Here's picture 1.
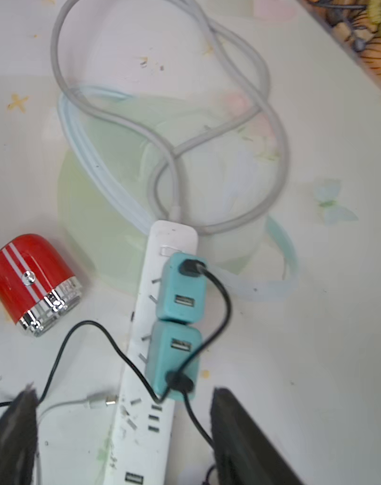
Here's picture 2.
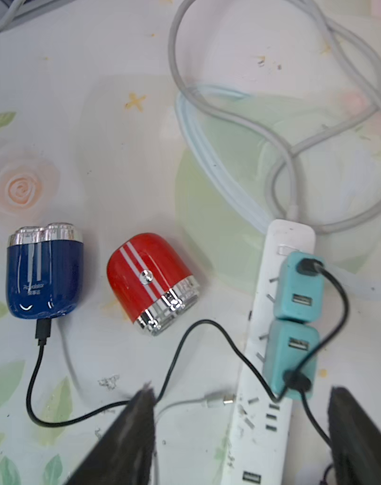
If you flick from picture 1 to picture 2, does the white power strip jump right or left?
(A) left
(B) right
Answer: B
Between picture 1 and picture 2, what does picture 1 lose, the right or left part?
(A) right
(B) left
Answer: B
